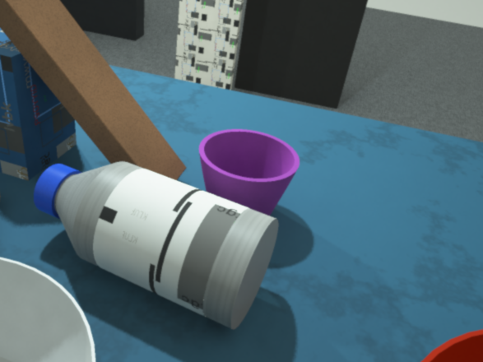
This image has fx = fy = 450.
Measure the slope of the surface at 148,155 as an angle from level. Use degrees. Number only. 46
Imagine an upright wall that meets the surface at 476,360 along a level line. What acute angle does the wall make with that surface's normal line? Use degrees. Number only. 77
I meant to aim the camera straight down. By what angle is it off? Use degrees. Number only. 57
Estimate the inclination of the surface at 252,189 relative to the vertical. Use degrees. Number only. 13
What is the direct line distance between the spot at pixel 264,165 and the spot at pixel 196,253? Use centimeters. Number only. 13.2
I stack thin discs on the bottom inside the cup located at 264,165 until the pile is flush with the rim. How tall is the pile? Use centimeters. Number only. 4.4
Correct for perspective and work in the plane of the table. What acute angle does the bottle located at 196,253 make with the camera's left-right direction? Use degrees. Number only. 23
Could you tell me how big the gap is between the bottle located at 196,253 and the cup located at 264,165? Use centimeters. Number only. 2.2
